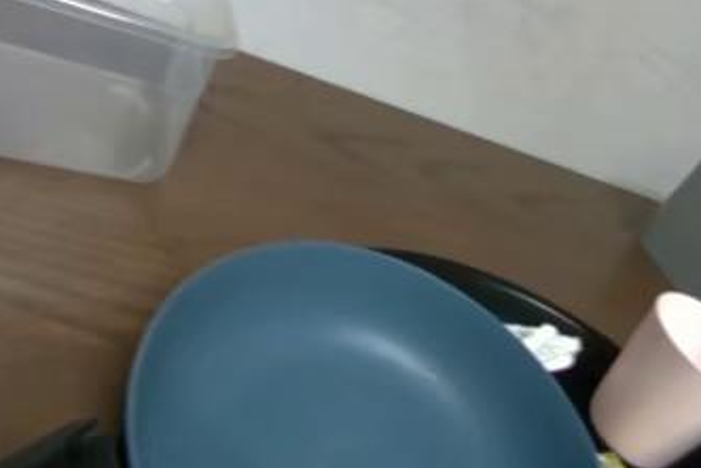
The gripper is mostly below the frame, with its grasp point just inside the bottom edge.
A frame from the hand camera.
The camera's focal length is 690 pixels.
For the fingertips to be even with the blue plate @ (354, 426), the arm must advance 17 centimeters.
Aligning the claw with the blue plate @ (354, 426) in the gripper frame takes 4 centimeters left and 16 centimeters down.
